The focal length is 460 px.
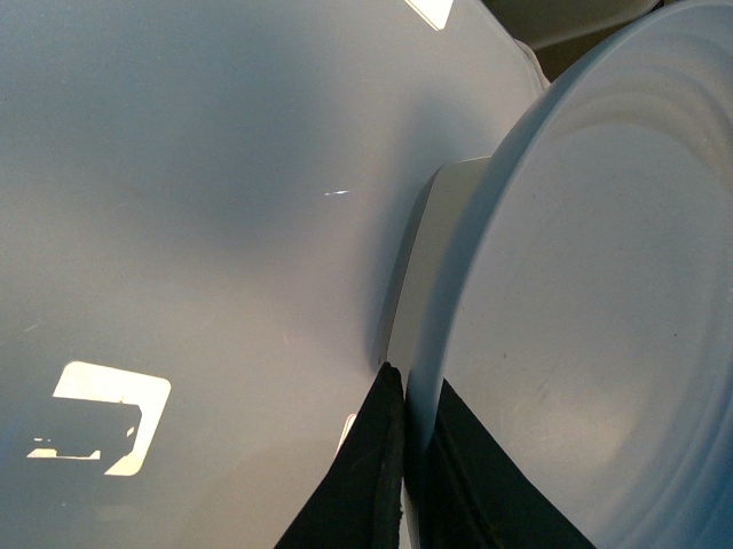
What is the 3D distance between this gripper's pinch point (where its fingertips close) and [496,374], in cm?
3.8

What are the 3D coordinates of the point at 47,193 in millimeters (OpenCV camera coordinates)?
(-198, -54, 282)

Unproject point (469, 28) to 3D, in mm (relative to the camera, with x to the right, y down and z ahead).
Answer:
(117, -287, 514)

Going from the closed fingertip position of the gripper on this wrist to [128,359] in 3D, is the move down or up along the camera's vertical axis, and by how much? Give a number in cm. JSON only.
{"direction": "down", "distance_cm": 3.3}

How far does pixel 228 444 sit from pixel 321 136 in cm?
26.9

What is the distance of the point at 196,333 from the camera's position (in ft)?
1.122

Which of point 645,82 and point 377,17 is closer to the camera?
point 645,82

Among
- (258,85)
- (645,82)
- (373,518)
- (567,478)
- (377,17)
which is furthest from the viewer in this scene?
(377,17)

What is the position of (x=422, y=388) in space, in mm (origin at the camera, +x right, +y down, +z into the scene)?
(10, 20, 85)

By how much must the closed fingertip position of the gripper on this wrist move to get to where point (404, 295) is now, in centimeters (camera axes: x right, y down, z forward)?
(2.8, -0.7, 33.8)

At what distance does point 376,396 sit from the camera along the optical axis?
8.6 cm

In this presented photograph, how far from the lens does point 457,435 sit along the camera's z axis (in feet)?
0.251

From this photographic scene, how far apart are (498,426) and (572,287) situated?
47mm

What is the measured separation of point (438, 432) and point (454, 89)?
493mm

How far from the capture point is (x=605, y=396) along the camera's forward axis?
0.523 feet

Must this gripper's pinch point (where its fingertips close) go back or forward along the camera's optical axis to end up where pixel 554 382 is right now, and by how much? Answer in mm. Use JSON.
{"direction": "forward", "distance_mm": 40}

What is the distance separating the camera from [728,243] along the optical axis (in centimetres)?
18.0

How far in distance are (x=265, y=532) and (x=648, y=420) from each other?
323mm

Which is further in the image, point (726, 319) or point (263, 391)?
point (263, 391)

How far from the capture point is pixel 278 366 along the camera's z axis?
0.385 meters

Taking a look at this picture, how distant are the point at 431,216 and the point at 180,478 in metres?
0.309

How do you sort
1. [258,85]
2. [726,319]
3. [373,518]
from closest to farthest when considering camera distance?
1. [373,518]
2. [726,319]
3. [258,85]

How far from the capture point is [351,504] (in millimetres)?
66

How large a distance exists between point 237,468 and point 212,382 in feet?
0.247

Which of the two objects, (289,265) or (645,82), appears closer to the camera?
(645,82)

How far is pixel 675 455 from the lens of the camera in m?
0.187

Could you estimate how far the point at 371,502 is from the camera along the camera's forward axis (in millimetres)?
67
